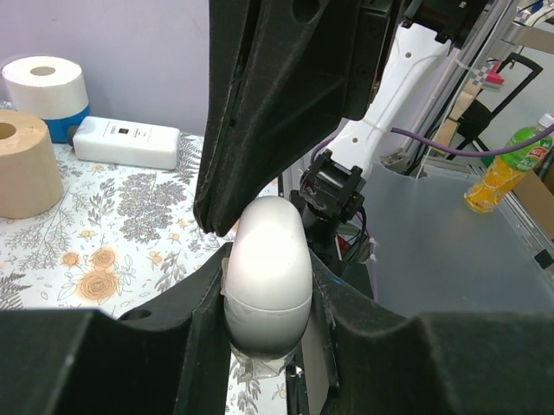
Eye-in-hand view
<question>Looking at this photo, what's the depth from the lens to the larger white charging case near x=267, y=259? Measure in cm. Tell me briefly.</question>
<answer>Its depth is about 9.1 cm.</answer>
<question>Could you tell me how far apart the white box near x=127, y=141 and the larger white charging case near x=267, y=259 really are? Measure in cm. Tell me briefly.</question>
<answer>The distance is about 54.0 cm.</answer>
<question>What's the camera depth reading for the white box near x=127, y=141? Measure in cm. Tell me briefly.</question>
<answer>The white box near x=127, y=141 sits about 56.0 cm away.</answer>
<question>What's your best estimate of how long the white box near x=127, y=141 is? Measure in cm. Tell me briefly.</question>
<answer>I'd say 16.4 cm.</answer>
